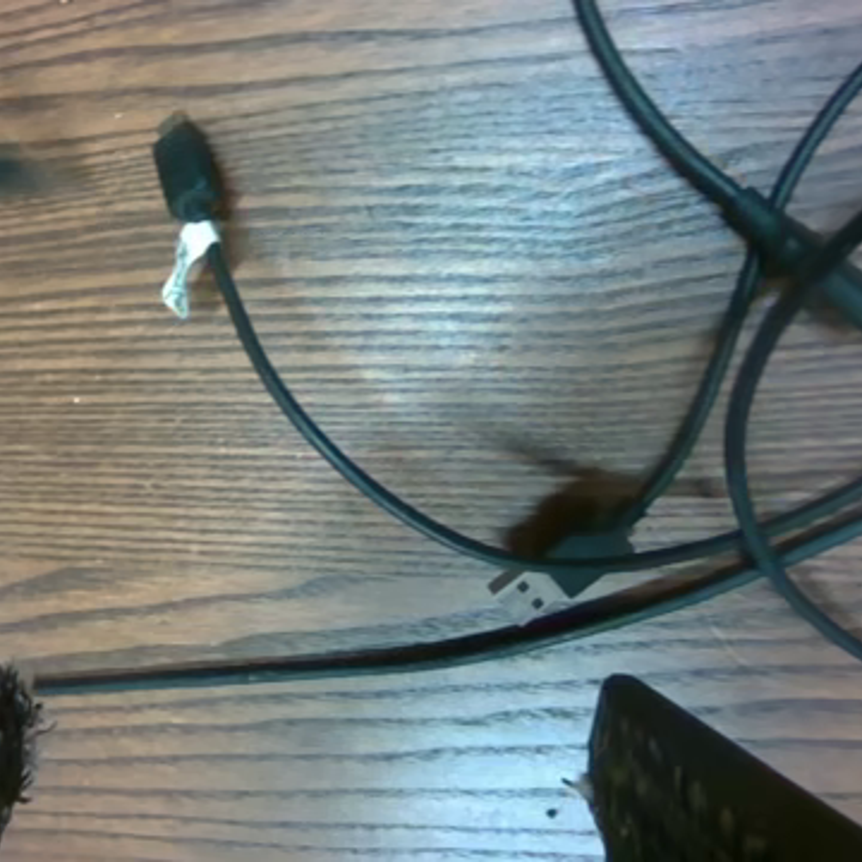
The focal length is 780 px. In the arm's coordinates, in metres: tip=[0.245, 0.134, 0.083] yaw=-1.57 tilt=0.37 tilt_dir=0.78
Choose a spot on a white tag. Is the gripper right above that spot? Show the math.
White tag: at (199, 235)
Spot straight below the gripper: (415, 531)
Gap right in the image ~ -0.050 m
Gap up in the image ~ 0.063 m
Image right, in the arm's axes = (cos(yaw), sin(yaw)) = (cos(-1.57), sin(-1.57)) = (0.001, -1.000)
Image up, in the arm's axes = (-sin(yaw), cos(yaw)) = (1.000, 0.001)
Move = gap right * image right + gap up * image up = -0.050 * (0.001, -1.000) + 0.063 * (1.000, 0.001) = (0.063, 0.050) m
New position = tip + move = (0.245, 0.134) + (0.063, 0.050) = (0.308, 0.184) m
Distance to move = sqrt(0.063**2 + 0.050**2) = 0.080 m
Lined up (within 0.02 m)? 0.080 >= 0.02, so no
